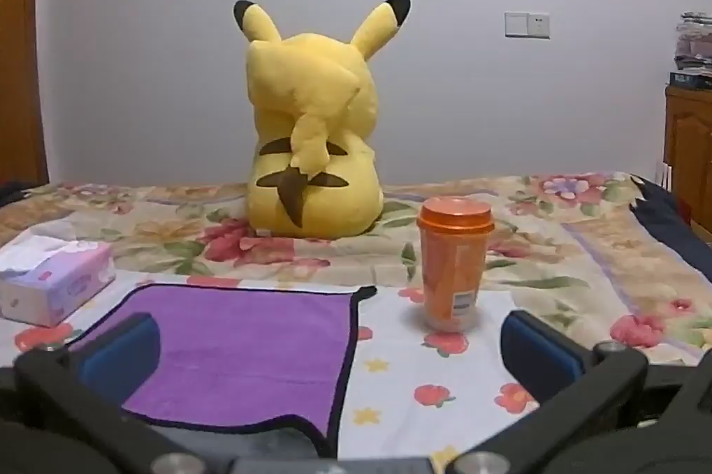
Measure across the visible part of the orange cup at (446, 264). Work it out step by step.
Physical span ≈ 6.5 cm
Edge pixels: (422, 264), (484, 264)
Span in the image = 484 - 422 = 62 px
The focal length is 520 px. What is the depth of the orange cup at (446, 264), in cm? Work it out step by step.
Distance = focal length × physical span / span in the image = 520 × 6.5 / 62 = 54.5 cm
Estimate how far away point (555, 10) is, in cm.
167.3
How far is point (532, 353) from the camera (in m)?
0.108
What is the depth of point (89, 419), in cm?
6.2
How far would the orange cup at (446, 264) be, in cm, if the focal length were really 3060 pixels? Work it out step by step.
Distance = focal length × physical span / span in the image = 3060 × 6.5 / 62 = 320.8 cm
